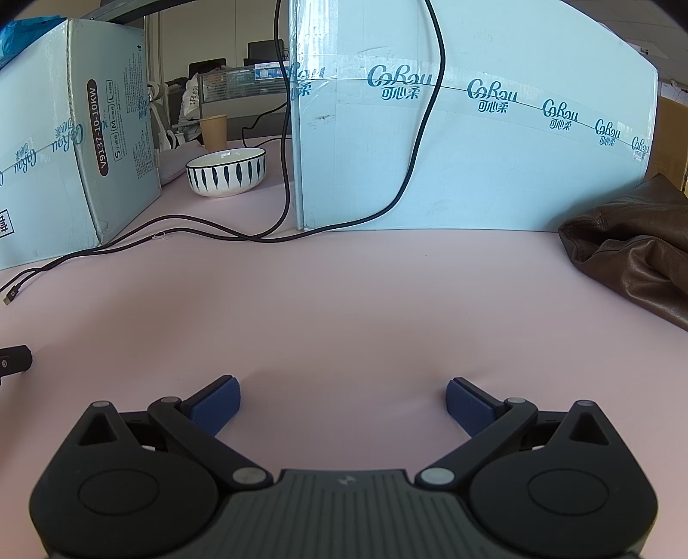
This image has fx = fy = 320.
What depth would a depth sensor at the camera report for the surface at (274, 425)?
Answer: 5.3 inches
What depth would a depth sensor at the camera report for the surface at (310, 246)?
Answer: 10.4 inches
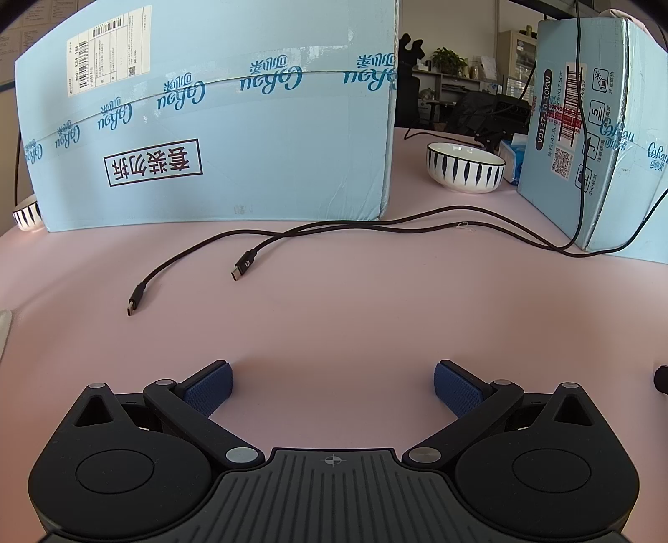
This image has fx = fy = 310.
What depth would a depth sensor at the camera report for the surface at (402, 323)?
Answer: 7.1 inches
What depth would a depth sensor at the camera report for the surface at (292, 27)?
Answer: 7.0 inches
